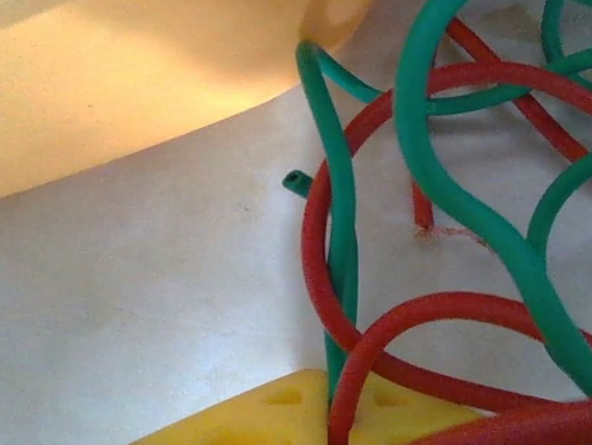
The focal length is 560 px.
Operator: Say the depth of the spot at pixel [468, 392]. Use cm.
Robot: 7.5
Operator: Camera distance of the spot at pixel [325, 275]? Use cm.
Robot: 7.5
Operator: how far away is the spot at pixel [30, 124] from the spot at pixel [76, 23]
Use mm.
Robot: 26
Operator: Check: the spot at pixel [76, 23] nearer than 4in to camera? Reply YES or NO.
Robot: YES.
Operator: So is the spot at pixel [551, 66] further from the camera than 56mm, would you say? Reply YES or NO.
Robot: YES.
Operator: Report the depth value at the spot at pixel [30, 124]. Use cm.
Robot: 7.5
